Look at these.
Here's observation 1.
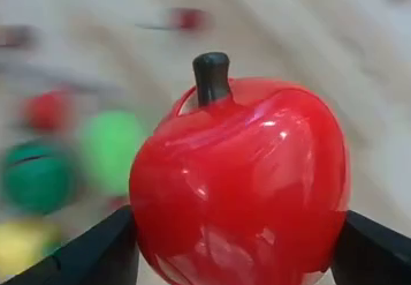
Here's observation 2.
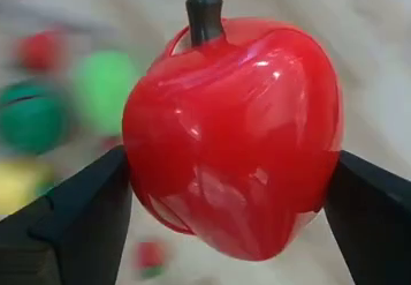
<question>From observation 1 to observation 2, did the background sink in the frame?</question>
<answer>No.</answer>
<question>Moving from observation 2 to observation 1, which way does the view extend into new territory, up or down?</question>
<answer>Up.</answer>
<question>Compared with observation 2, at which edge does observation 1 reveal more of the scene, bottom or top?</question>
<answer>Top.</answer>
